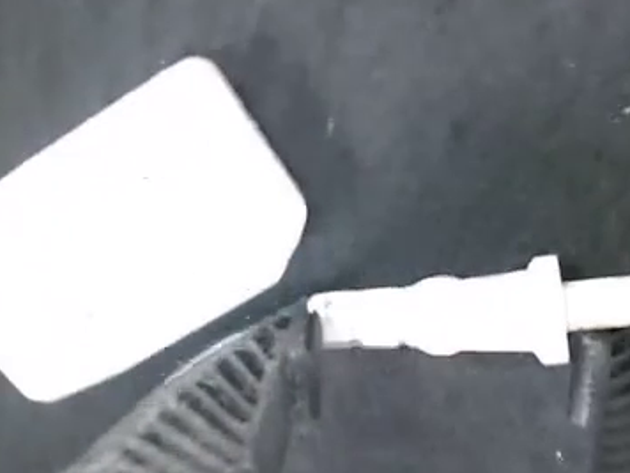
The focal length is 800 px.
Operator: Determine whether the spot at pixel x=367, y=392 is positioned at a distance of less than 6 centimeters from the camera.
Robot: No.
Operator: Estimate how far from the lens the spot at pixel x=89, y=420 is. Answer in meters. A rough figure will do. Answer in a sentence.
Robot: From the viewpoint of this photo, the spot at pixel x=89, y=420 is 0.14 meters away.
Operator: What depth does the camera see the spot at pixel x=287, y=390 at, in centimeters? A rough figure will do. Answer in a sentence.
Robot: The estimated depth of the spot at pixel x=287, y=390 from the camera is 11 centimeters.
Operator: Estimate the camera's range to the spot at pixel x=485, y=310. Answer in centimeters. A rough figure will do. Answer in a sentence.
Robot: The camera sees the spot at pixel x=485, y=310 at a depth of 11 centimeters.
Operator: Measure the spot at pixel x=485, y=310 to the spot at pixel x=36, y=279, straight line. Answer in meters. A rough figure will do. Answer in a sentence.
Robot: The 3D distance between the spot at pixel x=485, y=310 and the spot at pixel x=36, y=279 comes to 0.07 meters.
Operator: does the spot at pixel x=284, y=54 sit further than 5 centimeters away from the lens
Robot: Yes.
